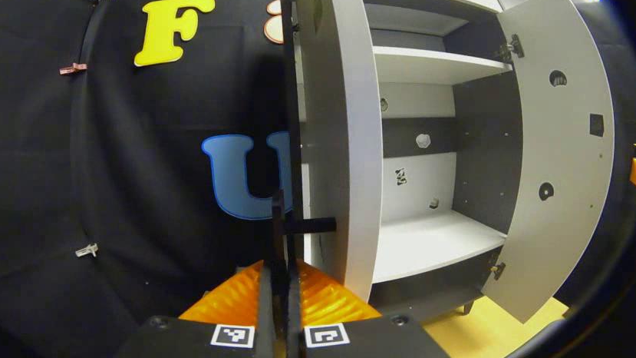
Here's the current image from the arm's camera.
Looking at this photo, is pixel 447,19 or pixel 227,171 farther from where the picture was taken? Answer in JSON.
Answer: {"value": "pixel 227,171"}
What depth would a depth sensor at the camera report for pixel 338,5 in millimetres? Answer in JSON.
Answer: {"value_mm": 83}
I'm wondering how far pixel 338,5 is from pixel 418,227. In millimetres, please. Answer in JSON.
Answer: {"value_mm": 696}
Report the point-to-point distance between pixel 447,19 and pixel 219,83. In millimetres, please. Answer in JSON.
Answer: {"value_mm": 717}
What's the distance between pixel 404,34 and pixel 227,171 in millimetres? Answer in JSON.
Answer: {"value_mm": 744}
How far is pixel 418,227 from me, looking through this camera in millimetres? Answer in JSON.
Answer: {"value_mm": 666}
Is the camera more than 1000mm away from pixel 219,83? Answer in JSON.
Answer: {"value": false}
